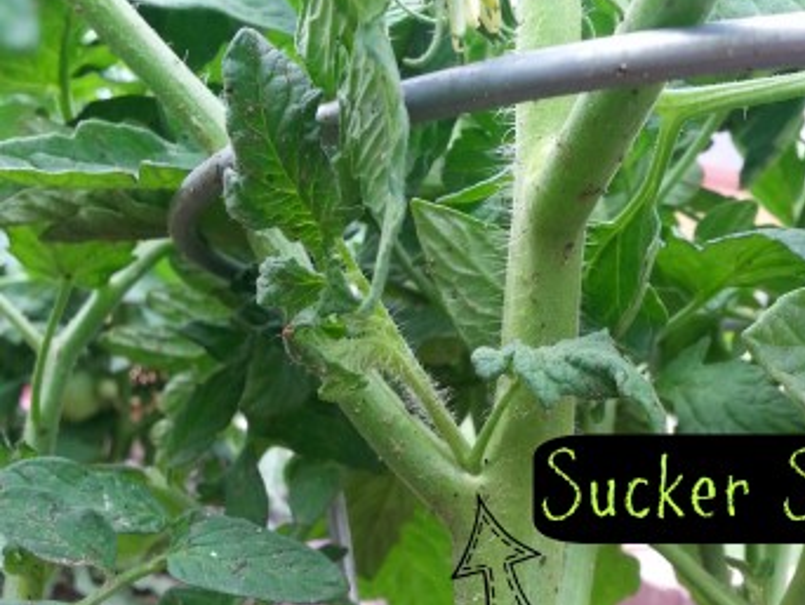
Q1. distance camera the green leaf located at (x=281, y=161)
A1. about 0.300 m

